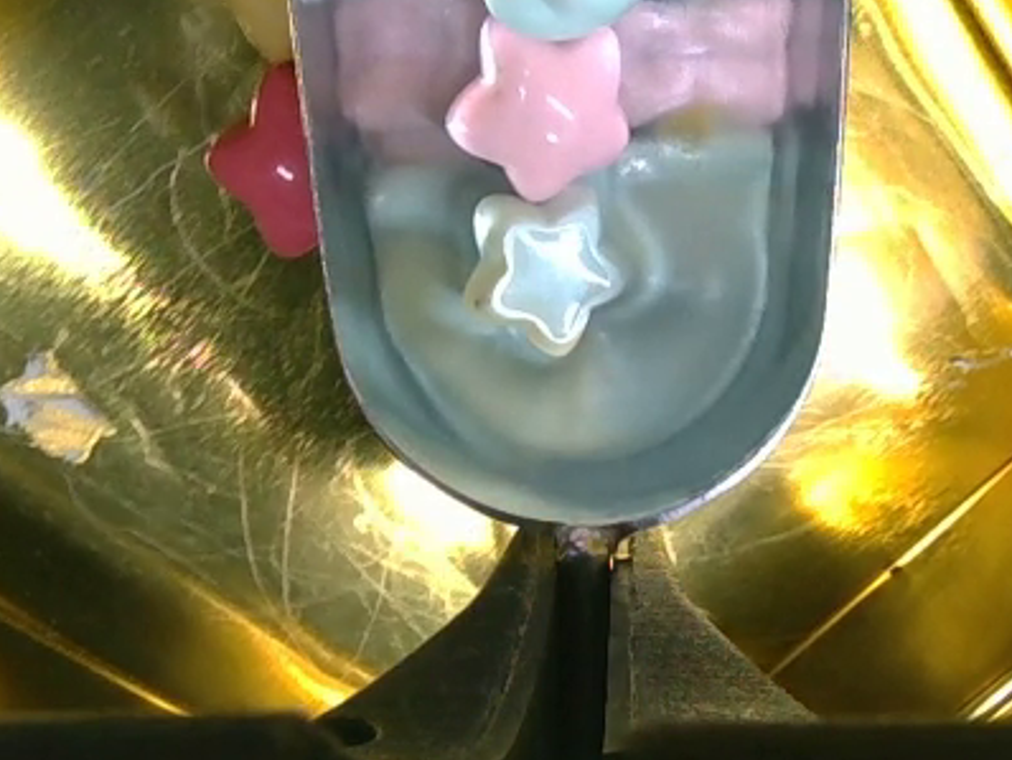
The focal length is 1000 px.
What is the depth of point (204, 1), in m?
0.12
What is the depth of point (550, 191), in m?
0.11
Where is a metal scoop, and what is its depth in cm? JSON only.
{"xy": [578, 405], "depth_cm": 12.2}
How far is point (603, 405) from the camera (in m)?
0.12
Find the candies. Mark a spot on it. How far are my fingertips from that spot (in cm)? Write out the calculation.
Where the fingertips would meet: at (593, 547), depth ~ 14.9 cm
Candies: at (540, 100), depth ~ 10.9 cm
Ahead = object depth - fingertip depth = 10.9 - 14.9 = -4.0 cm
Right of the fingertips ~ -0.4 cm
Down from the fingertips ~ -5.4 cm
Total distance = sqrt(ahead**2 + right**2 + down**2) = sqrt((-4.0)**2 + (-0.4)**2 + (-5.4)**2) = 6.7 cm
